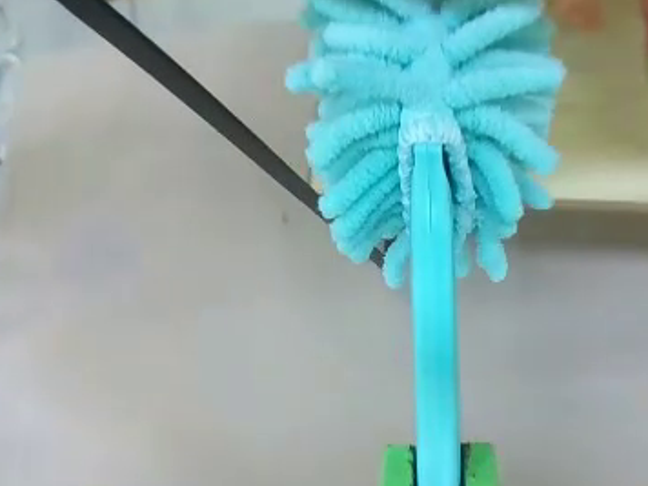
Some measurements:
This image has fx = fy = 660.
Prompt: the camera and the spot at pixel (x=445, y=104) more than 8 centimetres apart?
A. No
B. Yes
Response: B.

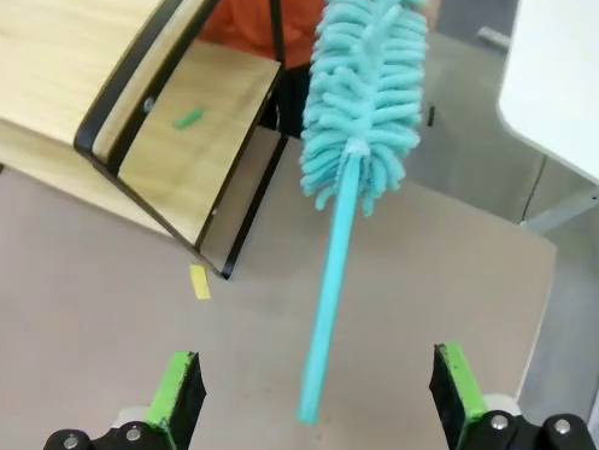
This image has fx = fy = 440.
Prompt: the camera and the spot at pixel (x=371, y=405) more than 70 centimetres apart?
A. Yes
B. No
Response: B.

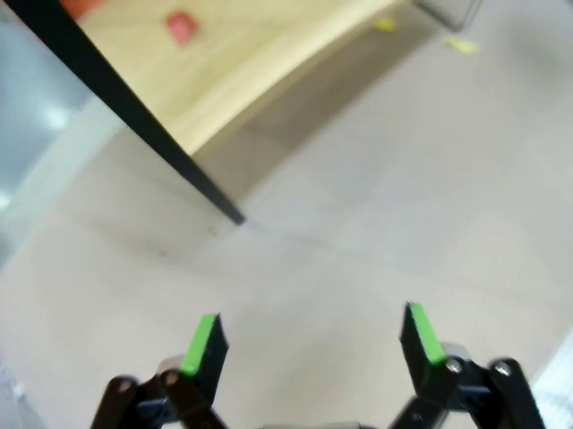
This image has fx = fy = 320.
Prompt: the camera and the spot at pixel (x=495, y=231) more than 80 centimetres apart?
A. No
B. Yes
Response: A.

